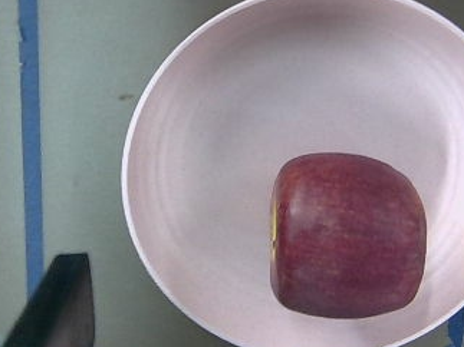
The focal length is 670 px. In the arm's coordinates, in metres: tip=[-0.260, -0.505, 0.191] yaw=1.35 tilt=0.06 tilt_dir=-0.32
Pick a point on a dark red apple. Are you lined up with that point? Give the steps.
Dark red apple: pixel (348, 260)
Where the gripper would land: (276, 85)
Offset right in the picture ~ 0.028 m
Offset up in the picture ~ -0.058 m
Picture right, in the arm's axes = (cos(yaw), sin(yaw)) = (cos(1.35), sin(1.35)) = (0.219, 0.976)
Picture up, in the arm's axes = (-sin(yaw), cos(yaw)) = (-0.976, 0.219)
Move = offset right * picture right + offset up * picture up = 0.028 * (0.219, 0.976) + (-0.058) * (-0.976, 0.219) = (0.063, 0.015) m
Goal = tip + move = (-0.260, -0.505) + (0.063, 0.015) = (-0.197, -0.490) m
Length of the move = sqrt(0.063**2 + 0.015**2) = 0.065 m
Lined up (within 0.02 m)? 0.065 >= 0.02, so no
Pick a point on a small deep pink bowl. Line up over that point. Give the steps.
Small deep pink bowl: pixel (306, 69)
Where the gripper would land: (276, 85)
Offset right in the picture ~ 0.016 m
Offset up in the picture ~ 0.008 m
Picture right, in the arm's axes = (cos(yaw), sin(yaw)) = (cos(1.35), sin(1.35)) = (0.219, 0.976)
Picture up, in the arm's axes = (-sin(yaw), cos(yaw)) = (-0.976, 0.219)
Move = offset right * picture right + offset up * picture up = 0.016 * (0.219, 0.976) + 0.008 * (-0.976, 0.219) = (-0.004, 0.017) m
Goal = tip + move = (-0.260, -0.505) + (-0.004, 0.017) = (-0.264, -0.488) m
Length of the move = sqrt((-0.004)**2 + 0.017**2) = 0.017 m
Lined up to begin with (within 0.02 m)? 0.017 < 0.02, so yes
